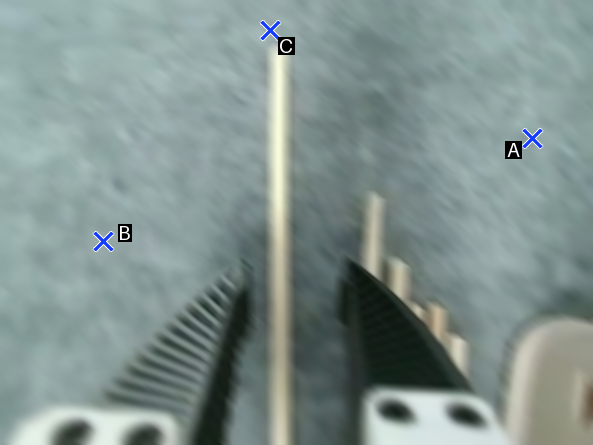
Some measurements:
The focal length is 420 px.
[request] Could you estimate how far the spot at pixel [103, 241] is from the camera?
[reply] 5.3 inches.
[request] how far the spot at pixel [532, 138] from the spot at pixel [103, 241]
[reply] 6.0 inches.
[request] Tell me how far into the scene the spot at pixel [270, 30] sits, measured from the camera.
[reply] 5.9 inches.
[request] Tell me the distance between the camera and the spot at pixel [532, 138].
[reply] 5.9 inches.
